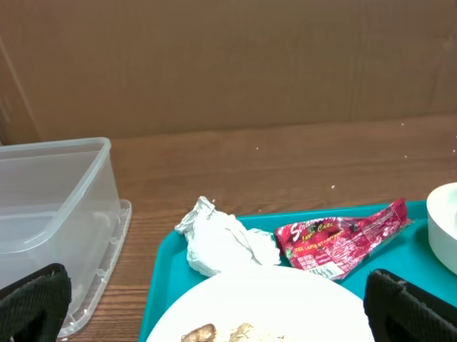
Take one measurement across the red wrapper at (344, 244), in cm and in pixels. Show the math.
True size: about 11.2 cm
Opposite edges: (287, 258), (398, 232)
Apparent size = sqrt((398 - 287)^2 + (258 - 232)^2) = 114 px
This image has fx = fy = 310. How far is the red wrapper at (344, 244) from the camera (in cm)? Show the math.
Distance = focal length * true size / apparent size = 310 * 11.2 / 114 = 30.5 cm
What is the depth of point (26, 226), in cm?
40.3
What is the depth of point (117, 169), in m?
0.523
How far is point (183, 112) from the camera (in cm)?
61.2
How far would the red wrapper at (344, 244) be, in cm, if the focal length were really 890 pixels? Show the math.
Distance = focal length * true size / apparent size = 890 * 11.2 / 114 = 87.4 cm
